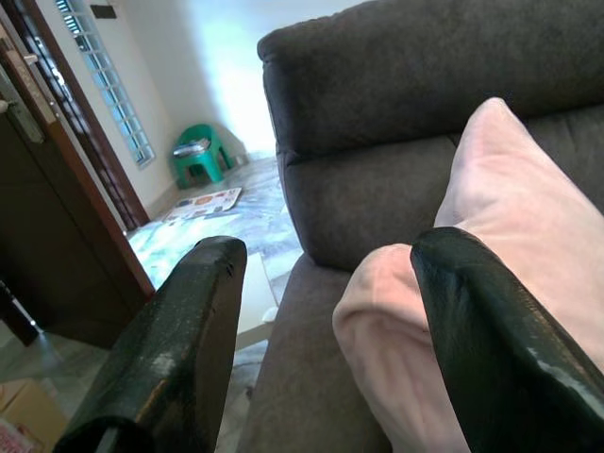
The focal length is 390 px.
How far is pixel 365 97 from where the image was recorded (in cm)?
53.3

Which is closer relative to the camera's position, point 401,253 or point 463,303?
point 463,303

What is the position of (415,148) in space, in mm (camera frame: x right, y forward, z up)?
(164, 561, 110)

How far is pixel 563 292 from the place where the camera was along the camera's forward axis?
0.791 feet

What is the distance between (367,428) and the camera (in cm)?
38.1

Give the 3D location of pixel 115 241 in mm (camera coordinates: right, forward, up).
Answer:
(-498, 1011, -46)

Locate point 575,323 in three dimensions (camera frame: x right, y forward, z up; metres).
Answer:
(0.164, 0.229, -0.060)

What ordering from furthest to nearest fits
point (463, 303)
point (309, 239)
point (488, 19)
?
point (309, 239) → point (488, 19) → point (463, 303)

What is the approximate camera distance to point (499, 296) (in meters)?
0.067

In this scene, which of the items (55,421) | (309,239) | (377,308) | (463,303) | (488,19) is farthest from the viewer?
(55,421)

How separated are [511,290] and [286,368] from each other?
0.447 metres

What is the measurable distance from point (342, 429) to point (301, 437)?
0.137ft

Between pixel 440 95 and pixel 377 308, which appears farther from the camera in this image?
pixel 440 95

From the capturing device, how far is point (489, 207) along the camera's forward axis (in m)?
0.313

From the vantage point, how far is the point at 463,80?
506 mm

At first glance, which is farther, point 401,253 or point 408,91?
point 408,91

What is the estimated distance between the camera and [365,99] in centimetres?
53.3

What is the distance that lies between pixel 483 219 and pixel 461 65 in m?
0.296

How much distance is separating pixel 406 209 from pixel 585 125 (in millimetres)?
268

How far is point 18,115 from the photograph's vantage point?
893 millimetres

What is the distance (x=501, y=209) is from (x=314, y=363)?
0.285m

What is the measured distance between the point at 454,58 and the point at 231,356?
52.6 centimetres

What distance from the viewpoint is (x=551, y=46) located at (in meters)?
0.482
